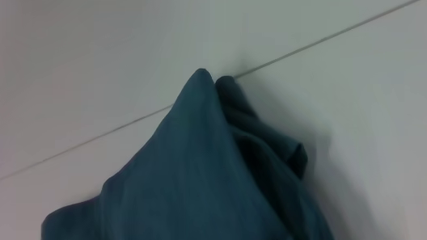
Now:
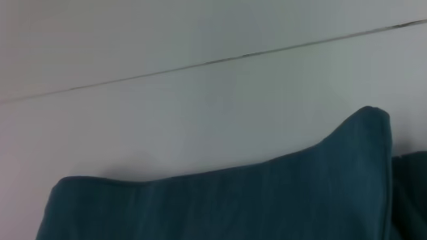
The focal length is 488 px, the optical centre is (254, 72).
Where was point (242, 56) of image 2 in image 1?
[131, 124]
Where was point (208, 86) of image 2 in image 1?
[113, 149]
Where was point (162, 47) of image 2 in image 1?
[84, 125]
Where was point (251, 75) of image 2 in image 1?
[136, 137]
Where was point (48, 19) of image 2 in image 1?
[12, 115]
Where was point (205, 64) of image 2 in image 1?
[110, 133]
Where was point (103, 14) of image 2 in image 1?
[46, 105]
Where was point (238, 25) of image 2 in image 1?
[128, 101]
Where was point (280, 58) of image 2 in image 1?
[151, 122]
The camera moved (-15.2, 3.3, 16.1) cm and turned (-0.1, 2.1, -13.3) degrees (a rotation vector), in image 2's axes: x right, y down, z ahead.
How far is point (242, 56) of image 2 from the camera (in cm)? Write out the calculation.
Match in image 1: (131, 124)
Lens distortion: small
With the camera's turn undone = (131, 124) rotated by (0.1, -2.1, 13.3) degrees = (103, 92)
Disparity in x = 103 - 242 = -139 px
Pixels from centre = 103 - 254 = -151 px
Depth = (focal length * move right - pixels from centre * move ahead) / disparity = (488 * (-15.2) - (-151) * 16.1) / (-139) = (-7417.6 - (-2431.1)) / (-139) = -4986.5 / (-139) = 35.9 cm
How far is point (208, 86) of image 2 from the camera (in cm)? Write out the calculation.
Match in image 1: (113, 149)
Lens distortion: small
With the camera's turn undone = (113, 149) rotated by (0.1, -2.1, 13.3) degrees = (80, 112)
Disparity in x = 80 - 208 = -128 px
Pixels from centre = 80 - 254 = -174 px
Depth = (focal length * move right - pixels from centre * move ahead) / disparity = (488 * (-15.2) - (-174) * 16.1) / (-128) = (-7417.6 - (-2801.4)) / (-128) = -4616.2 / (-128) = 36.1 cm
